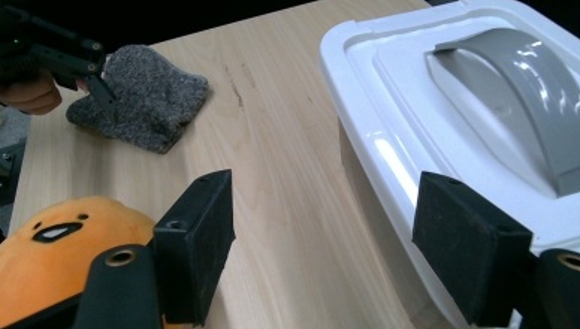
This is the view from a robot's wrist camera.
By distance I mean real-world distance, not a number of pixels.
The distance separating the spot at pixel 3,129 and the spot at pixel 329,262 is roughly 179.3cm.
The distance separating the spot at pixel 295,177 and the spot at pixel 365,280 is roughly 12.1cm.
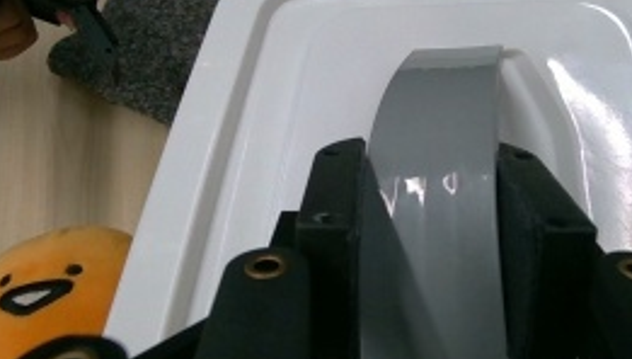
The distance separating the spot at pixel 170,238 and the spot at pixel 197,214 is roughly 1.0cm.
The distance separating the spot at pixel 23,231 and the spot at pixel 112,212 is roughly 5.9cm.
